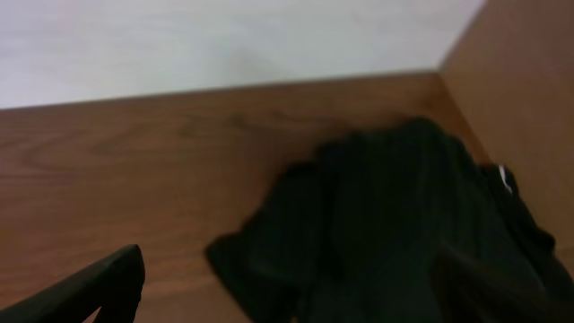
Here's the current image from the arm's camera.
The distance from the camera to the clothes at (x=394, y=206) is 40.5 cm.
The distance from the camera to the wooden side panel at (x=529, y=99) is 47.3 cm.
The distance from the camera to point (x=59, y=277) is 37.6 cm.
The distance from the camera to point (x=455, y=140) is 50.2 cm.
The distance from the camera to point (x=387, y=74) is 62.3 cm.
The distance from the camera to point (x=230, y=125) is 51.6 cm.
